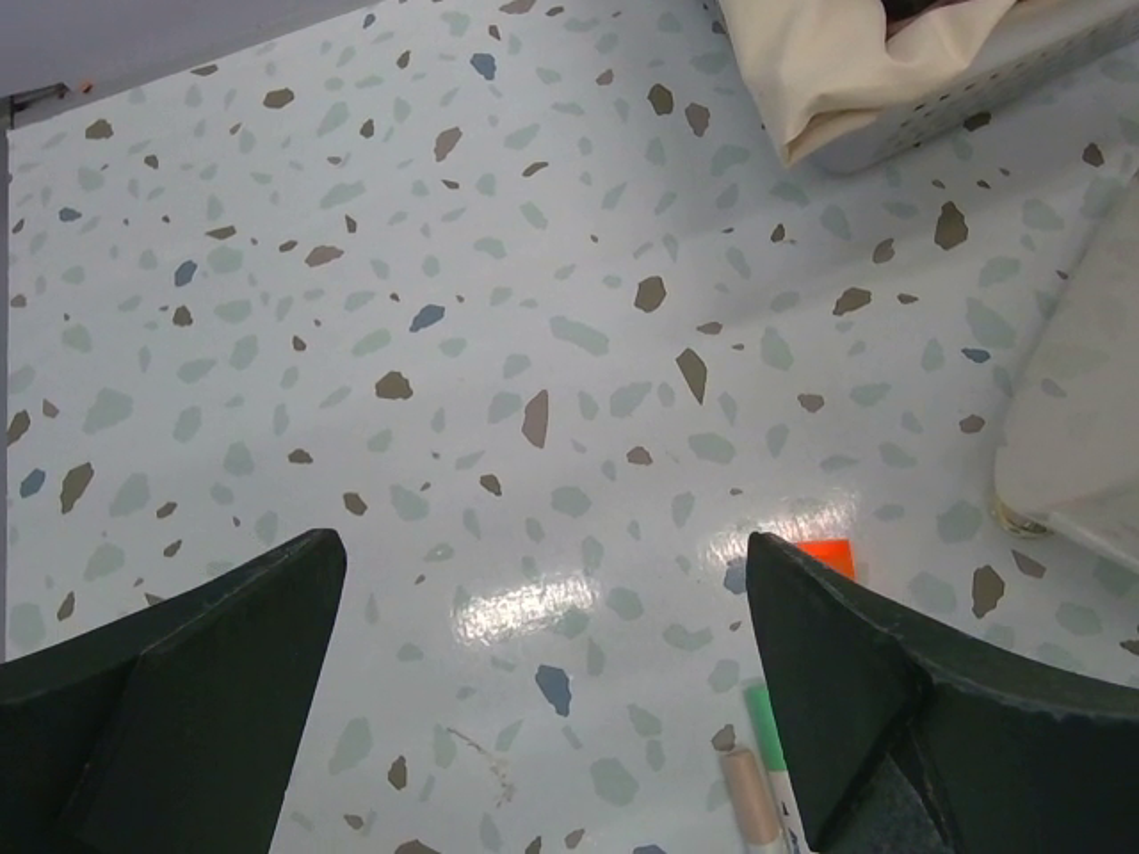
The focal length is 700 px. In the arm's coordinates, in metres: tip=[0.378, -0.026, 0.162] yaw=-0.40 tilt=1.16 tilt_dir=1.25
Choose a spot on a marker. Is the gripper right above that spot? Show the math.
Marker: pixel (757, 813)
Going straight down, the gripper lands at: (622, 601)
Gap right in the picture ≈ 0.048 m
Gap up in the picture ≈ -0.078 m
Picture right, in the arm's axes = (cos(yaw), sin(yaw)) = (cos(-0.40), sin(-0.40)) = (0.921, -0.389)
Picture up, in the arm's axes = (-sin(yaw), cos(yaw)) = (0.389, 0.921)
Move = gap right · picture right + gap up · picture up = 0.048 · (0.921, -0.389) + (-0.078) · (0.389, 0.921) = (0.014, -0.091) m
New position = tip + move = (0.378, -0.026) + (0.014, -0.091) = (0.392, -0.117) m
Length of the move = √(0.014² + (-0.091)²) = 0.092 m
Lined up (within 0.02 m)? 0.092 ≥ 0.02, so no
